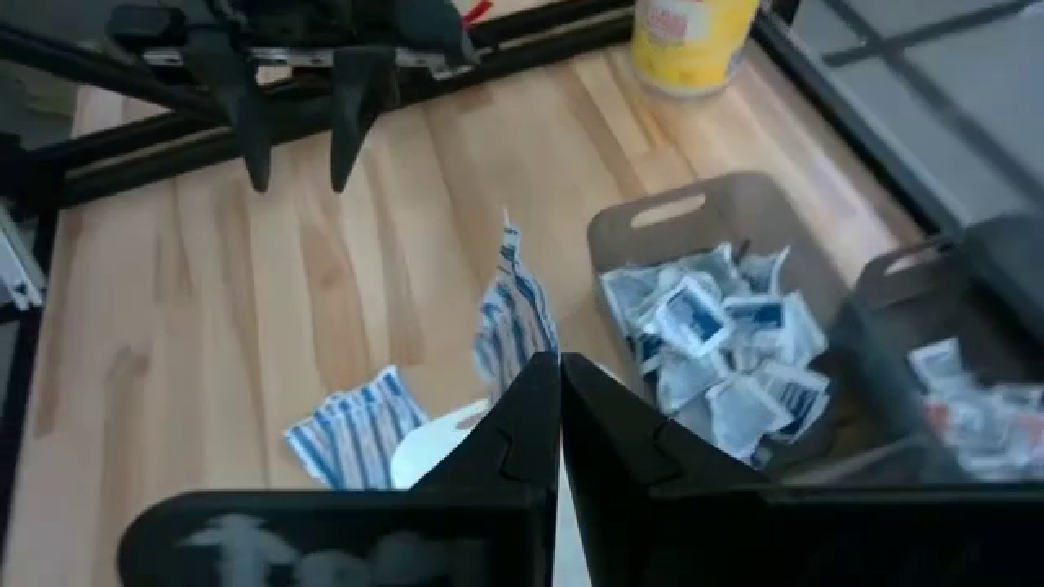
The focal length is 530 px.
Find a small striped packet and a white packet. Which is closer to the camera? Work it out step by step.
Small striped packet: at (343, 441), depth ≈ 38.1 cm
White packet: at (747, 414), depth ≈ 34.5 cm
Compare the depths: 34.5 < 38.1
Closer to the camera: white packet
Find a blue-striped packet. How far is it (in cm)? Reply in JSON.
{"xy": [516, 333], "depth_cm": 13.6}
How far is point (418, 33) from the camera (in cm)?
28.8
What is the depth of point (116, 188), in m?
0.523
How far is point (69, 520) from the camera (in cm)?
37.4
